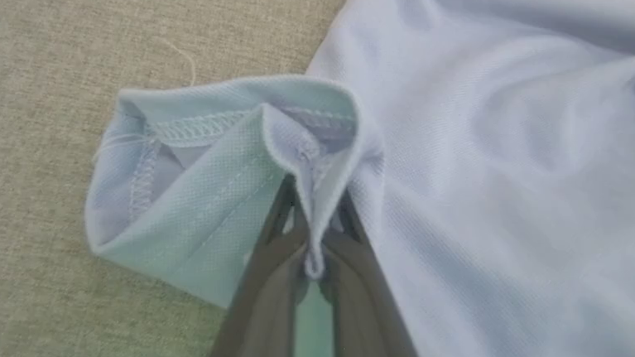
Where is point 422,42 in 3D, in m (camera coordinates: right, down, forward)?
(0.047, -0.061, 0.179)

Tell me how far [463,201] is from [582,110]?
0.077m

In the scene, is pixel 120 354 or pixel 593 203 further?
pixel 593 203

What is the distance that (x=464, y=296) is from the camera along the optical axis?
0.138 meters

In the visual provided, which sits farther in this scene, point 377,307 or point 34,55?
point 34,55

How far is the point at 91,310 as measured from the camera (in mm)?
123

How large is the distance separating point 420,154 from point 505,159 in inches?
1.56

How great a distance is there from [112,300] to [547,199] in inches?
6.42

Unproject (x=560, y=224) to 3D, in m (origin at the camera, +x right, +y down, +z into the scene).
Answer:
(0.094, 0.017, 0.159)

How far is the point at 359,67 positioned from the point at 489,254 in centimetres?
8.5

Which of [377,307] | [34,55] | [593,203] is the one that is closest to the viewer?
[377,307]

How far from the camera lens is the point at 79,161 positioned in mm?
133

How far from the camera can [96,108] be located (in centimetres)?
14.0

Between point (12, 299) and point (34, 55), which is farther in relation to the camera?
point (34, 55)

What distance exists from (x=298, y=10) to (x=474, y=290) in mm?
134

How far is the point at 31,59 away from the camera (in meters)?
0.140

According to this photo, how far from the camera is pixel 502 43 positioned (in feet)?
0.611

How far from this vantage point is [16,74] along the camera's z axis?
0.137 metres

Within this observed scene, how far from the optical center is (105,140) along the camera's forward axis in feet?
0.406

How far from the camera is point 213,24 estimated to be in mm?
163

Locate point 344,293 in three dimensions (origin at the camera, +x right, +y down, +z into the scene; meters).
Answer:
(0.005, 0.020, 0.073)

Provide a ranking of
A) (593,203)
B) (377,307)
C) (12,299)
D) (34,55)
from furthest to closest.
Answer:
1. (593,203)
2. (34,55)
3. (12,299)
4. (377,307)

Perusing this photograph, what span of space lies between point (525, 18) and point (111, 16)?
0.620 feet
